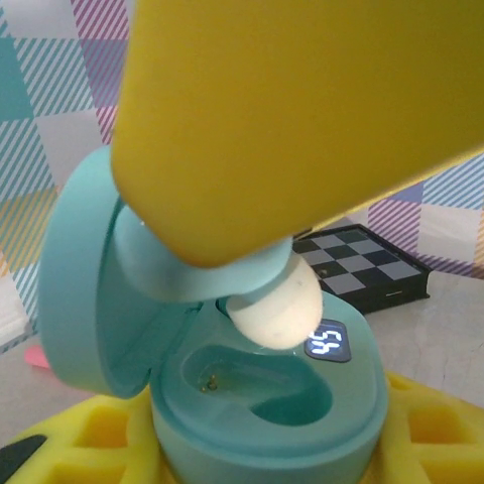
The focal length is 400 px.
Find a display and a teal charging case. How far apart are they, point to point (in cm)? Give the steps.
Display: pixel (327, 343), depth ≈ 7.4 cm
Teal charging case: pixel (246, 412), depth ≈ 5.5 cm
Difference in the image plane ≈ 1.5 cm
Depth difference = 7.4 − 5.5 = 1.9 cm
Straight-line distance = √(difference in the image plane² + depth difference²) = √(1.5² + 1.9²) = 2.4 cm
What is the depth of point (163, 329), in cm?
7.0
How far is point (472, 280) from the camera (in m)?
0.556
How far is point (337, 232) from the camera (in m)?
0.638
